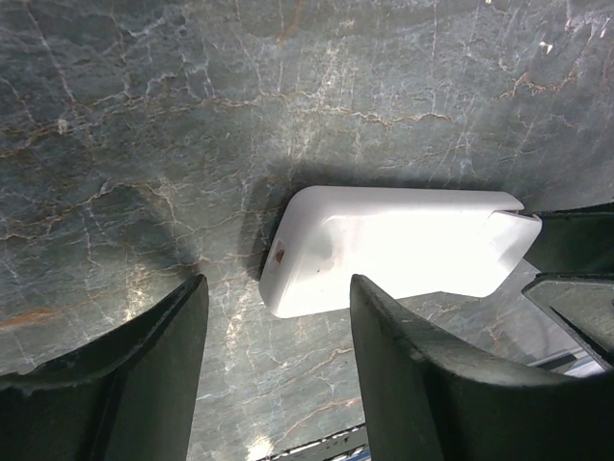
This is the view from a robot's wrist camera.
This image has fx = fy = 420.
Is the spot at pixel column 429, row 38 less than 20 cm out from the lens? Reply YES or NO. YES
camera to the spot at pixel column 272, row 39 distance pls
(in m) 0.110 m
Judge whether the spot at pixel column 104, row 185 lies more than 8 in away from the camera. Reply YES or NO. NO
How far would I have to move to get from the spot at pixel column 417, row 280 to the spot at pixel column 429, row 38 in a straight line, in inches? 4.0 in
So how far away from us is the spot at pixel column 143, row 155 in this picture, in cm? 11.1 cm
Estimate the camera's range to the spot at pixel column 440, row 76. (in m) 0.148 m
